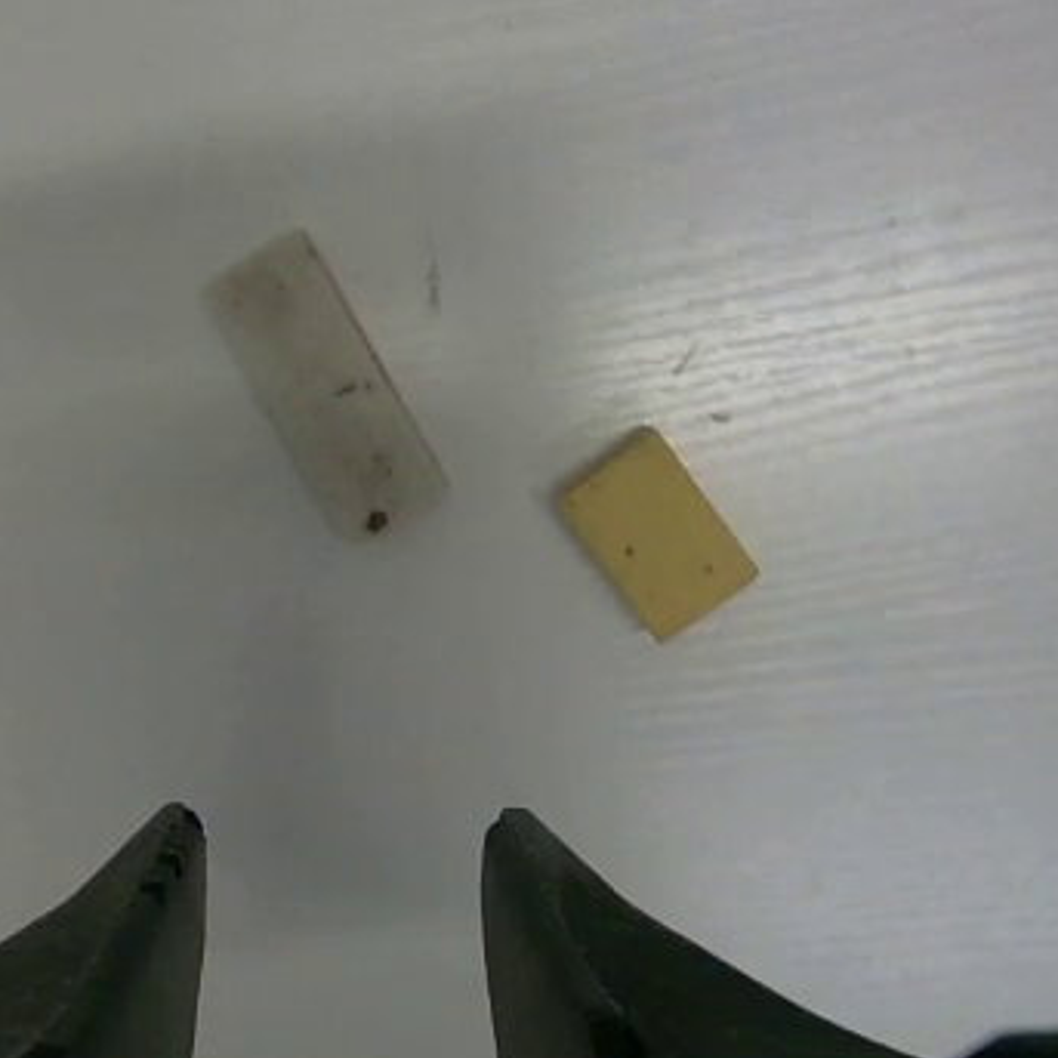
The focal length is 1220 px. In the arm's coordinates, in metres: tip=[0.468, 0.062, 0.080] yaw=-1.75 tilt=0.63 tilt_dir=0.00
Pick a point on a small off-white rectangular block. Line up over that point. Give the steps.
Small off-white rectangular block: at (303, 356)
Where the gripper would land: (404, 666)
Gap right in the image ~ -0.018 m
Gap up in the image ~ 0.058 m
Image right, in the arm's axes = (cos(yaw), sin(yaw)) = (cos(-1.75), sin(-1.75)) = (-0.178, -0.984)
Image up, in the arm's axes = (-sin(yaw), cos(yaw)) = (0.984, -0.178)
Move = gap right * image right + gap up * image up = -0.018 * (-0.178, -0.984) + 0.058 * (0.984, -0.178) = (0.060, 0.007) m
New position = tip + move = (0.468, 0.062) + (0.060, 0.007) = (0.528, 0.069) m
Distance to move = sqrt(0.060**2 + 0.007**2) = 0.060 m
Lined up before the move (within 0.02 m)? 0.060 >= 0.02, so no
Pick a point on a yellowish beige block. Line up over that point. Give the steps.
Yellowish beige block: at (640, 513)
Where the gripper would land: (404, 666)
Gap right in the image ~ 0.042 m
Gap up in the image ~ 0.031 m
Image right, in the arm's axes = (cos(yaw), sin(yaw)) = (cos(-1.75), sin(-1.75)) = (-0.178, -0.984)
Image up, in the arm's axes = (-sin(yaw), cos(yaw)) = (0.984, -0.178)
Move = gap right * image right + gap up * image up = 0.042 * (-0.178, -0.984) + 0.031 * (0.984, -0.178) = (0.023, -0.047) m
New position = tip + move = (0.468, 0.062) + (0.023, -0.047) = (0.491, 0.015) m
Distance to move = sqrt(0.023**2 + (-0.047)**2) = 0.052 m
Lined up before the move (within 0.02 m)? 0.052 >= 0.02, so no
